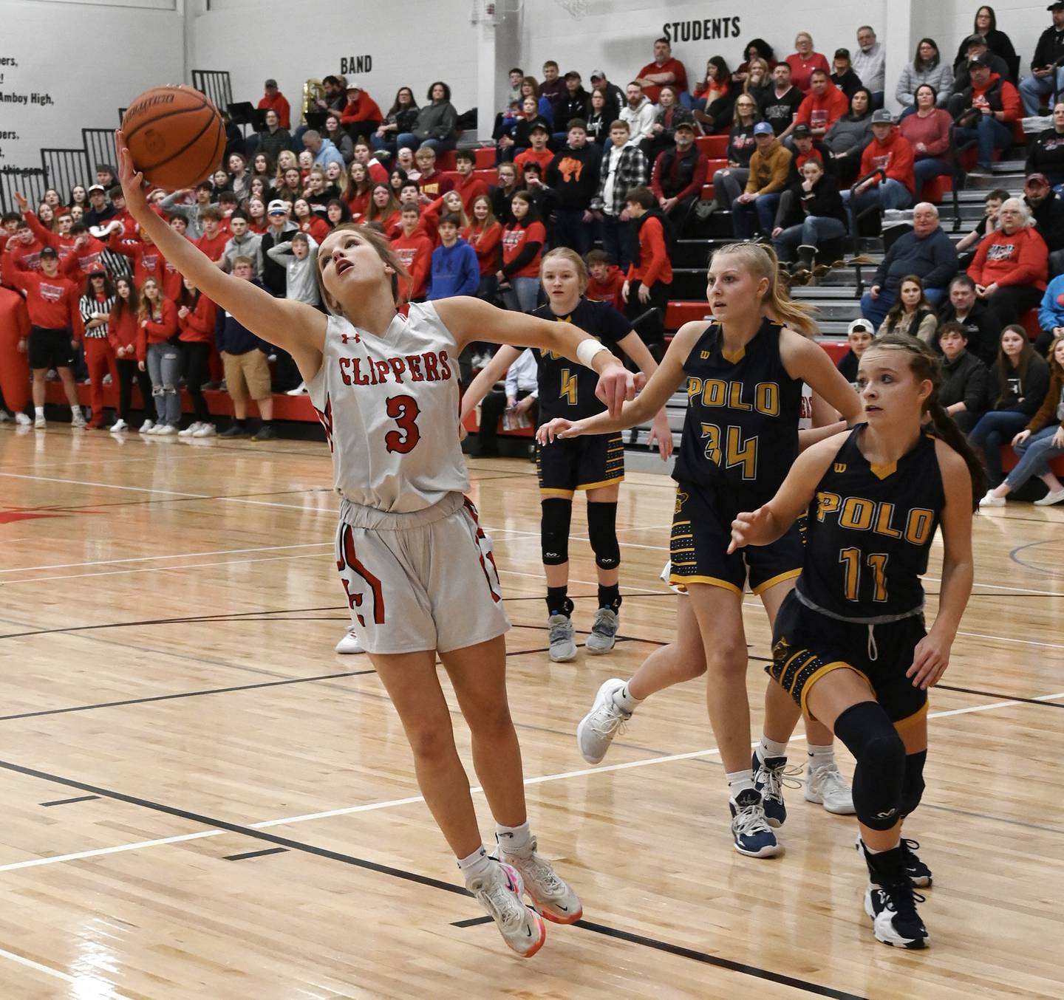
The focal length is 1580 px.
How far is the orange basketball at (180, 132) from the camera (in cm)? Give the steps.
Endpoints: (123, 138), (226, 138)
True size ≈ 26.6 cm
Size in the image = 226 − 123 = 103 px
Depth = focal length × true size / size in the image = 1580 × 26.6 / 103 = 408.0 cm
